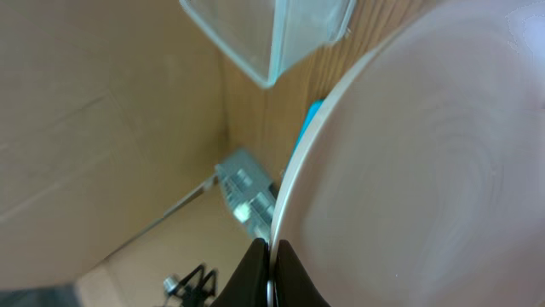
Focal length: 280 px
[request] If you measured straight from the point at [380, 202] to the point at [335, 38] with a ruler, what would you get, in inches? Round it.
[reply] 10in.
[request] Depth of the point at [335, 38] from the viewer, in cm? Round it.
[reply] 31cm.
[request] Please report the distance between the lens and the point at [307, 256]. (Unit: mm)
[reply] 106mm.
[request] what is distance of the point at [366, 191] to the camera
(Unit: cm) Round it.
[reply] 11cm.
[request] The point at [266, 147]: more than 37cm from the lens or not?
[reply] Yes.
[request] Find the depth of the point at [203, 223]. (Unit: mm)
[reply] 1238mm.
